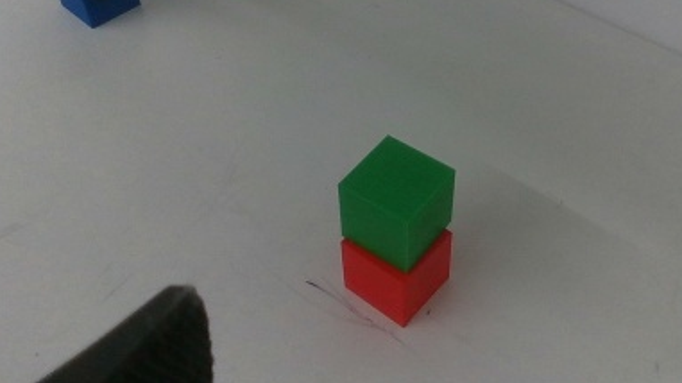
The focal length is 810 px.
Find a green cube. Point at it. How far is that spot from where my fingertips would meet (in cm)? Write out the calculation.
Where the fingertips would meet: pixel (451, 347), depth ≈ 11.9 cm
Green cube: pixel (396, 190), depth ≈ 45.2 cm
Ahead = object depth - fingertip depth = 45.2 - 11.9 = 33.3 cm
Right of the fingertips ≈ -1.0 cm
Down from the fingertips ≈ 0.3 cm
Distance = √(ahead² + right² + down²) = √(33.3² + (-1.0)² + 0.3²) = 33.3 cm
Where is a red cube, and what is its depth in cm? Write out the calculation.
Pixel: (396, 292)
Opposite edges: (348, 286), (448, 275)
Span in pixels = √((448 - 348)² + (286 - 275)²) = 101 px
Physical span ≈ 6.5 cm
Distance from the camera = focal length × physical span / span in pixels = 810 × 6.5 / 101 = 52.1 cm
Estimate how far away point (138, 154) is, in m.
0.617
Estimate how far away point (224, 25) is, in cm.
73.0
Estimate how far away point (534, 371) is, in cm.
49.3
